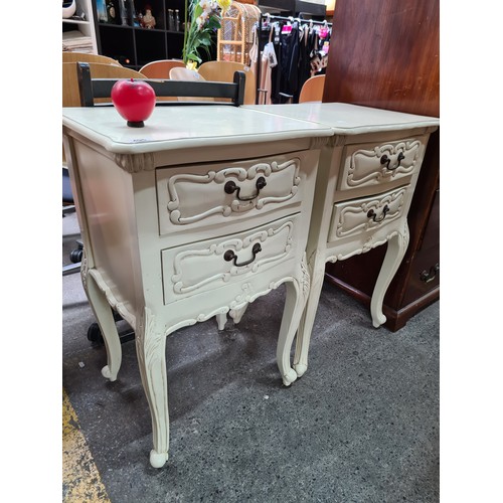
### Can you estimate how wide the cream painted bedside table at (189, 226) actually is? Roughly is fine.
47 cm

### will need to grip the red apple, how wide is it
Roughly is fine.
8 cm

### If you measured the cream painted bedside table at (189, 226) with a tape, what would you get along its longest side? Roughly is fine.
71 cm

